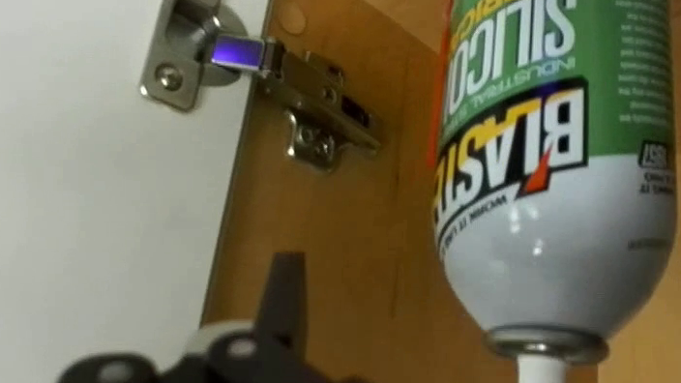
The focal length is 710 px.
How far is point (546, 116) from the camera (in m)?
0.181
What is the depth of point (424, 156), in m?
0.351
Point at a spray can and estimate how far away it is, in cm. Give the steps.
Location: (556, 112)
Endpoints: (438, 133), (673, 133)
Size in pixels = 673 - 438 = 235 px
Real size ≈ 6.2 cm
Depth = focal length * real size / size in pixels = 710 * 6.2 / 235 = 18.7 cm
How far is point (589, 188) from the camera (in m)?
0.173
